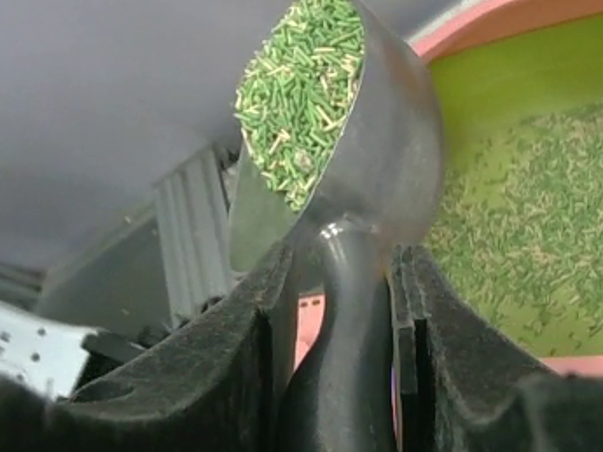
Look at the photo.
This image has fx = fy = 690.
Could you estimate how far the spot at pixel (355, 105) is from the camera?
Roughly 0.158 m.

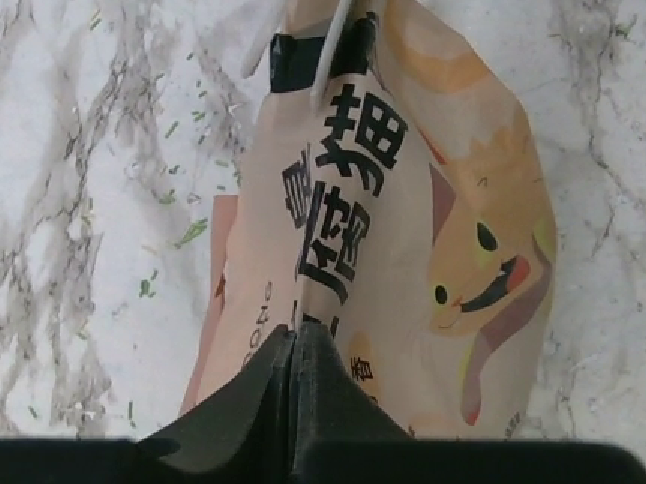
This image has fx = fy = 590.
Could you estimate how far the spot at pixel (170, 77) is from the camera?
Roughly 0.363 m.

